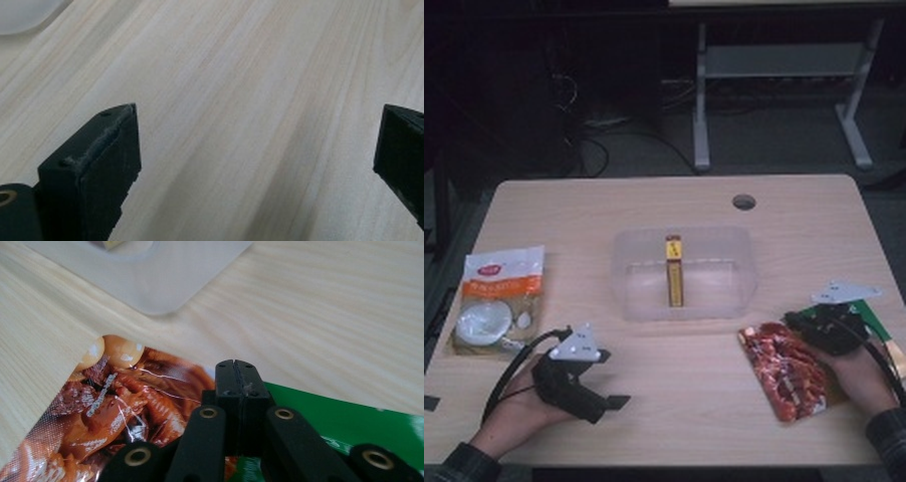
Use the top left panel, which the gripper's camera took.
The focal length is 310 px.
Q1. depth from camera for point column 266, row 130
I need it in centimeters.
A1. 13.9

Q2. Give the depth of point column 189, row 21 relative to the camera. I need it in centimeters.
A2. 16.1

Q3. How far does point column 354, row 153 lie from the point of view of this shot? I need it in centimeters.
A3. 13.5

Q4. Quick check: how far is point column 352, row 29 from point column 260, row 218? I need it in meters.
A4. 0.110

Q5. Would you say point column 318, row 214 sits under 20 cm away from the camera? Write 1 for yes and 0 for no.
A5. 1

